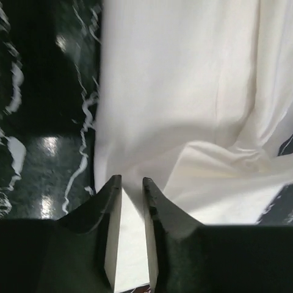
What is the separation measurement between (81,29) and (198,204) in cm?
17.4

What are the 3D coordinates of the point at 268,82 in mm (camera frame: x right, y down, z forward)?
(97, -51, 193)

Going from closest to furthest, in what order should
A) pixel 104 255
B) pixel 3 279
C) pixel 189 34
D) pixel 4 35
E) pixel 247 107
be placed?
pixel 3 279, pixel 104 255, pixel 4 35, pixel 189 34, pixel 247 107

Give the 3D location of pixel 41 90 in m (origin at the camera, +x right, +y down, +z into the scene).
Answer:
(-0.058, -0.031, 0.128)

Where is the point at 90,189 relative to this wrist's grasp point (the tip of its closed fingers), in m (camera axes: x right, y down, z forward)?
(-0.035, 0.013, 0.036)

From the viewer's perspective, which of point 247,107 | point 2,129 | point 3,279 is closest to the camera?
point 3,279

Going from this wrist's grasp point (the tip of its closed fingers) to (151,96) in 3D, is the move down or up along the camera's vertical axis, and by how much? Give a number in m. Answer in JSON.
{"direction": "up", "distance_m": 0.054}

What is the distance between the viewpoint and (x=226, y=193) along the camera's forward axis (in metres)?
0.23

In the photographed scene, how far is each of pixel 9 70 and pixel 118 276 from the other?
24.8 centimetres

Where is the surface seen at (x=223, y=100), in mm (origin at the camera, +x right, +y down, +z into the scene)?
(61, -37, 193)

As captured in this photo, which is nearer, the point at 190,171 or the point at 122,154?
the point at 122,154

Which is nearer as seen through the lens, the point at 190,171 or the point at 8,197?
the point at 8,197

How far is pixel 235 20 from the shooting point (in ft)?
0.52

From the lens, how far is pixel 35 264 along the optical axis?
0.096ft

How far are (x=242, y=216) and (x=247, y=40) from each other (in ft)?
0.78

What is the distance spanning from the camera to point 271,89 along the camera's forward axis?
0.20m

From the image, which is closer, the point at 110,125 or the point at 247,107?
the point at 110,125

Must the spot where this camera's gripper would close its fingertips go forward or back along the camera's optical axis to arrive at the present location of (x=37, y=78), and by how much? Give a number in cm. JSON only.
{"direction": "back", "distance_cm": 2.5}

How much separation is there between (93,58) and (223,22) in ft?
0.29

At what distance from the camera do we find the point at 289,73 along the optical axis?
203 mm

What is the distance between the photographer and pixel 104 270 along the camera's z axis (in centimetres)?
6.3

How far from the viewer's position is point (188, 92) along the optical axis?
0.17m

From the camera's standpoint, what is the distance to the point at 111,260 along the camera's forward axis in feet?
0.26

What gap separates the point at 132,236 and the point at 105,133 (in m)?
0.12

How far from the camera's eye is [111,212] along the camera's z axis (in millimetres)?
85

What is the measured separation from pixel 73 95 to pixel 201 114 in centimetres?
10.1

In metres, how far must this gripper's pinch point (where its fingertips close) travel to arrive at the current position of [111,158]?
0.03
